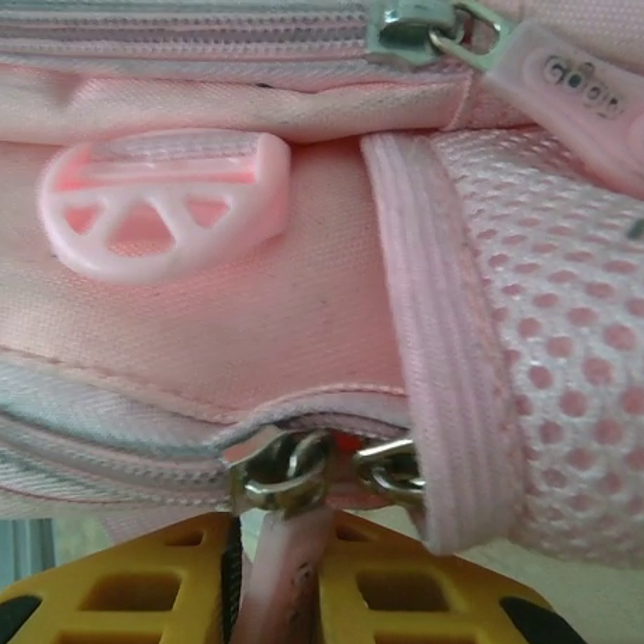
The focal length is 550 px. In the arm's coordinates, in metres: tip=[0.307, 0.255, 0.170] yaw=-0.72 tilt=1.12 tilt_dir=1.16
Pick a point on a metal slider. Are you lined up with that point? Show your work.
Metal slider: at (279, 471)
Where the gripper would land if lowered vertically: (278, 544)
Offset right in the image ≈ 0.015 m
Offset up in the image ≈ 0.003 m
Image right, in the arm's axes = (cos(yaw), sin(yaw)) = (cos(-0.72), sin(-0.72)) = (0.752, -0.659)
Image up, in the arm's axes = (-sin(yaw), cos(yaw)) = (0.659, 0.752)
Move = offset right * image right + offset up * image up = 0.015 * (0.752, -0.659) + 0.003 * (0.659, 0.752) = (0.013, -0.008) m
New position = tip + move = (0.307, 0.255) + (0.013, -0.008) = (0.320, 0.247) m
Distance to move = sqrt(0.013^2 + (-0.008)^2) = 0.015 m
Lined up (within 0.02 m)? 0.015 < 0.02, so yes
